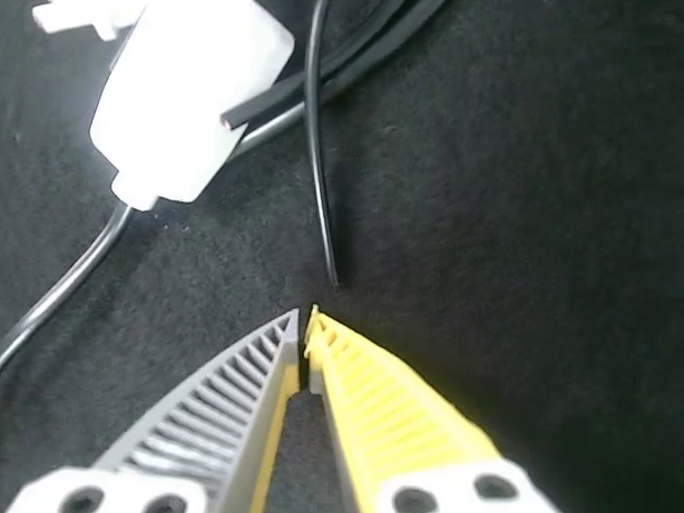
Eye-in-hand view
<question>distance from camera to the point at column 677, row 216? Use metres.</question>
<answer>Roughly 0.114 metres from the viewpoint.</answer>
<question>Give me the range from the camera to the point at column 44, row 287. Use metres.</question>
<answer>0.150 metres.</answer>
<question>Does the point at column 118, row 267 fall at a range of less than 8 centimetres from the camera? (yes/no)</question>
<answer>no</answer>
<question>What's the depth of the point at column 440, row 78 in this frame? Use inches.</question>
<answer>4.9 inches or so.</answer>
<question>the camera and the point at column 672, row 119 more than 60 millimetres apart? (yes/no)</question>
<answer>yes</answer>
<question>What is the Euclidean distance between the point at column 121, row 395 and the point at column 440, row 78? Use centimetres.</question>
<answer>Straight line: 12.2 centimetres.</answer>
